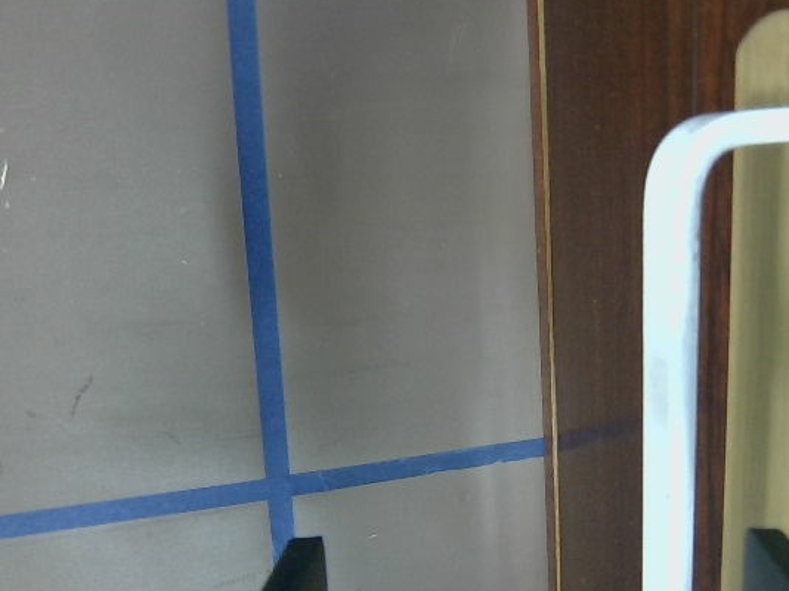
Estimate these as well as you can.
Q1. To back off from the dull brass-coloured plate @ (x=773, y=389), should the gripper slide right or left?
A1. left

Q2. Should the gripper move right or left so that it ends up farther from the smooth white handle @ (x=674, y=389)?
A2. left

